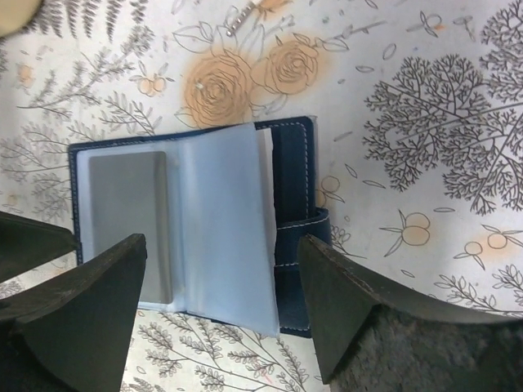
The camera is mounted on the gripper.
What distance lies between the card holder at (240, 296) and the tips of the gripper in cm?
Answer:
3.9 centimeters.
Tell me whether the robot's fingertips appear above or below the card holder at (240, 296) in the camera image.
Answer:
Above.
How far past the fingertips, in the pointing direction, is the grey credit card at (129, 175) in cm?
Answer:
5.7 centimeters.
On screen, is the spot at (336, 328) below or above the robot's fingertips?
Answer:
Below.
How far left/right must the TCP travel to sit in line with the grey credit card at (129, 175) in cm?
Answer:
Left by 5.2 centimeters.
